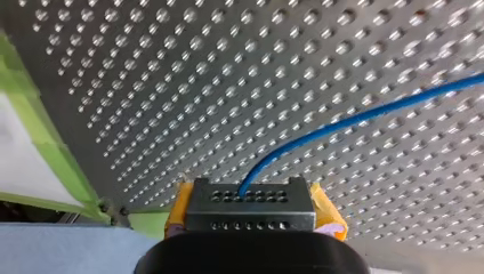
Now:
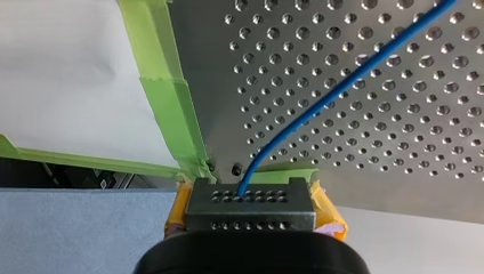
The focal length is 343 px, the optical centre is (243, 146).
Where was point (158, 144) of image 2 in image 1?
[60, 188]
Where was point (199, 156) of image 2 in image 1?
[93, 199]
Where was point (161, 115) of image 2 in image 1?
[55, 168]
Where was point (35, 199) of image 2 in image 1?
out of view
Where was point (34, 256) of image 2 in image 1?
out of view
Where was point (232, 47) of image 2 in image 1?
[89, 126]
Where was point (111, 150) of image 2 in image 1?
[26, 190]
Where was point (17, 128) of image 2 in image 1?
out of view
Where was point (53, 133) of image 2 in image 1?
out of view
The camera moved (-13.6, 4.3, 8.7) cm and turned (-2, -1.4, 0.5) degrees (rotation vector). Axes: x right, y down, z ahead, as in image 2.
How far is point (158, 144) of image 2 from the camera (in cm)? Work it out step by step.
Same point in image 1: (60, 188)
Lens distortion: small
Without the rotation = (60, 188) rotated by (2, 1.4, -0.5) degrees = (72, 177)
Parallax in x = 72 - 158 = -86 px
Pixels from centre = 72 - 243 = -171 px
Depth = (focal length · move right - pixels from centre · move ahead) / parallax = (343 · (-13.6) - (-171) · 8.7) / (-86) = (-4664.8 - (-1487.7)) / (-86) = -3177.1 / (-86) = 36.9 cm
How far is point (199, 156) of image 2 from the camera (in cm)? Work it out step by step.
Same point in image 1: (93, 199)
Lens distortion: small
Without the rotation = (93, 199) rotated by (2, 1.4, -0.5) degrees = (104, 188)
Parallax in x = 104 - 199 = -95 px
Pixels from centre = 104 - 243 = -139 px
Depth = (focal length · move right - pixels from centre · move ahead) / parallax = (343 · (-13.6) - (-139) · 8.7) / (-95) = (-4664.8 - (-1209.3)) / (-95) = -3455.5 / (-95) = 36.4 cm
